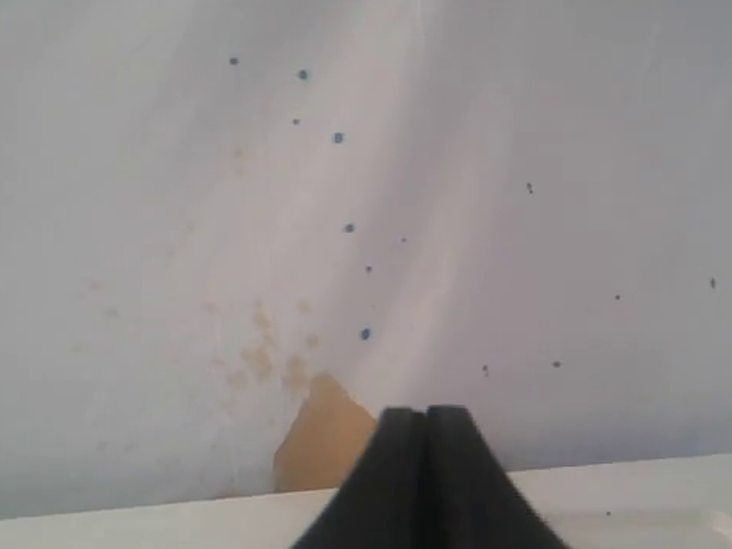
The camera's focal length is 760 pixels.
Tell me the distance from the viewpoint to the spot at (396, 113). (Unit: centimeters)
I'd estimate 67.7 cm.
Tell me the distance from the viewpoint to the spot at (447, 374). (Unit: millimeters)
It's 744 mm away.
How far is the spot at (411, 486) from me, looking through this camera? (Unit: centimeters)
9.1 cm from the camera.
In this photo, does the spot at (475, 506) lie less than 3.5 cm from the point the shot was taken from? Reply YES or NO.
NO
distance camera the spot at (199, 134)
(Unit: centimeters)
Depth: 66.5 cm.
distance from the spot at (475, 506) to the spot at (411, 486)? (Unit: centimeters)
Best guess: 0.9 cm.
